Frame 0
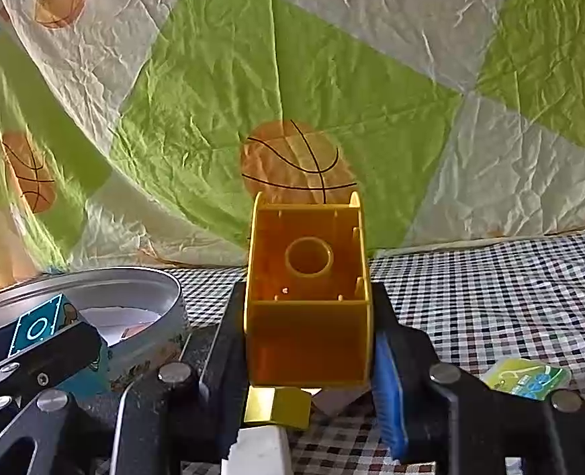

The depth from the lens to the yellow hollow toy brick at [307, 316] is 9.9 cm.
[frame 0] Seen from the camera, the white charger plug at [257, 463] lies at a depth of 18.9 cm.
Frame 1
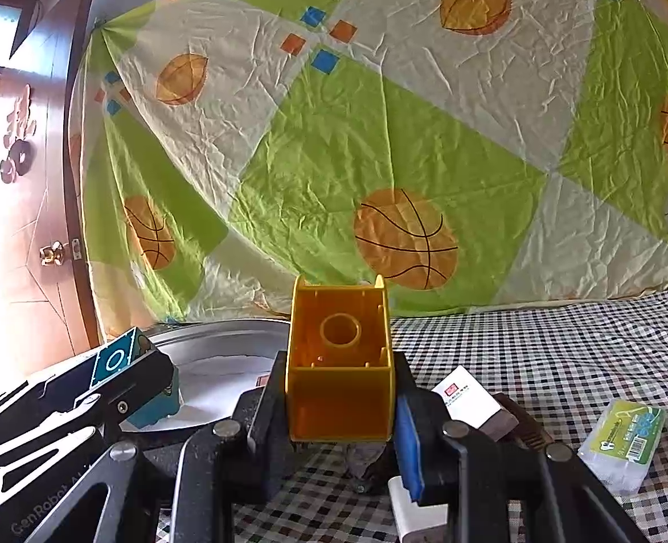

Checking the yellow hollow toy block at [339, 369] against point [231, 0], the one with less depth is the yellow hollow toy block at [339, 369].
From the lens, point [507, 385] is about 29.5 cm away.
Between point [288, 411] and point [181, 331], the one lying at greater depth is point [181, 331].
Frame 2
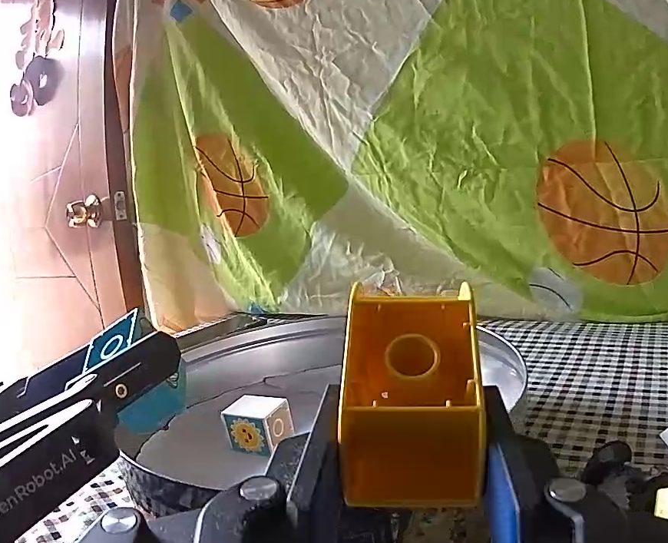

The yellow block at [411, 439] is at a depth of 9.4 cm.
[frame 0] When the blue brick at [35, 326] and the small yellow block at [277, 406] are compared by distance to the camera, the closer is the blue brick.
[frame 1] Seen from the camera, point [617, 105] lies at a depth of 36.6 cm.
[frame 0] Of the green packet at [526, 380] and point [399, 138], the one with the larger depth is point [399, 138].
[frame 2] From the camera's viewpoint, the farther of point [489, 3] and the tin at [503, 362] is point [489, 3].
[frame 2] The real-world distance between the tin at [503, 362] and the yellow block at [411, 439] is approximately 21.3 cm.
